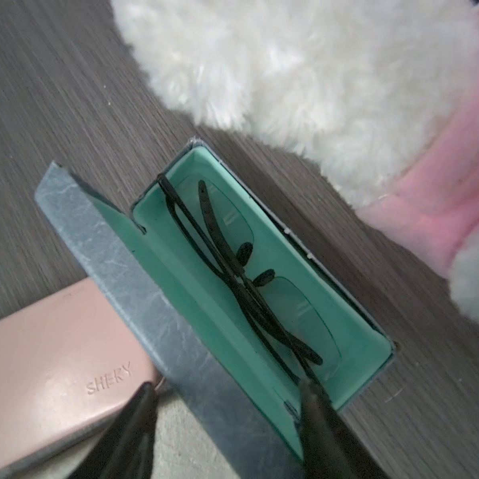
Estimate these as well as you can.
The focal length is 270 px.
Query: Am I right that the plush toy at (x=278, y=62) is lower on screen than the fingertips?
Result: no
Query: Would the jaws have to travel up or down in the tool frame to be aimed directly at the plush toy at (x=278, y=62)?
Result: up
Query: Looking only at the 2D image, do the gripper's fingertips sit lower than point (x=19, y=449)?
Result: no
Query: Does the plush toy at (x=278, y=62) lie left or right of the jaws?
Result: right
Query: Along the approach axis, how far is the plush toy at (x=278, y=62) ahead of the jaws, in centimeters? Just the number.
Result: 2.8
